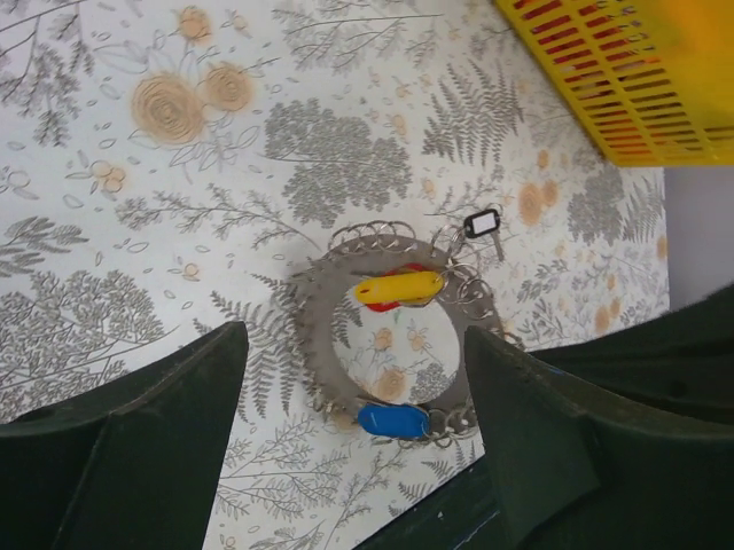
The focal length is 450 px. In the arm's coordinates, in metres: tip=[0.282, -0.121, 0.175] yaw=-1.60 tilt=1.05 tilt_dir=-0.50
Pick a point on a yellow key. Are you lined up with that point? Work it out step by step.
Yellow key: at (419, 285)
Where the gripper would land if lowered vertically: (197, 310)
Offset right in the picture ≈ 0.087 m
Offset up in the picture ≈ 0.016 m
Picture right, in the arm's axes = (cos(yaw), sin(yaw)) = (cos(-1.60), sin(-1.60)) = (-0.029, -1.000)
Picture up, in the arm's axes = (-sin(yaw), cos(yaw)) = (1.000, -0.029)
Move = offset right * picture right + offset up * picture up = 0.087 * (-0.029, -1.000) + 0.016 * (1.000, -0.029) = (0.013, -0.087) m
New position = tip + move = (0.282, -0.121) + (0.013, -0.087) = (0.295, -0.208) m
Distance to move = sqrt(0.013^2 + (-0.087)^2) = 0.088 m
Lined up (within 0.02 m)? 0.088 >= 0.02, so no
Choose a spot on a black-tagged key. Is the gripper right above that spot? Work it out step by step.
Black-tagged key: at (479, 224)
Where the gripper would land if lowered vertically: (197, 310)
Offset right in the picture ≈ 0.260 m
Offset up in the picture ≈ 0.074 m
Picture right, in the arm's axes = (cos(yaw), sin(yaw)) = (cos(-1.60), sin(-1.60)) = (-0.029, -1.000)
Picture up, in the arm's axes = (-sin(yaw), cos(yaw)) = (1.000, -0.029)
Move = offset right * picture right + offset up * picture up = 0.260 * (-0.029, -1.000) + 0.074 * (1.000, -0.029) = (0.066, -0.262) m
New position = tip + move = (0.282, -0.121) + (0.066, -0.262) = (0.348, -0.383) m
Distance to move = sqrt(0.066^2 + (-0.262)^2) = 0.270 m
Lined up (within 0.02 m)? 0.270 >= 0.02, so no
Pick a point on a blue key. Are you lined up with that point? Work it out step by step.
Blue key: at (396, 421)
Where the gripper would land if lowered vertically: (197, 310)
Offset right in the picture ≈ 0.101 m
Offset up in the picture ≈ -0.069 m
Picture right, in the arm's axes = (cos(yaw), sin(yaw)) = (cos(-1.60), sin(-1.60)) = (-0.029, -1.000)
Picture up, in the arm's axes = (-sin(yaw), cos(yaw)) = (1.000, -0.029)
Move = offset right * picture right + offset up * picture up = 0.101 * (-0.029, -1.000) + (-0.069) * (1.000, -0.029) = (-0.072, -0.099) m
New position = tip + move = (0.282, -0.121) + (-0.072, -0.099) = (0.210, -0.220) m
Distance to move = sqrt((-0.072)^2 + (-0.099)^2) = 0.122 m
Lined up (within 0.02 m)? 0.122 >= 0.02, so no
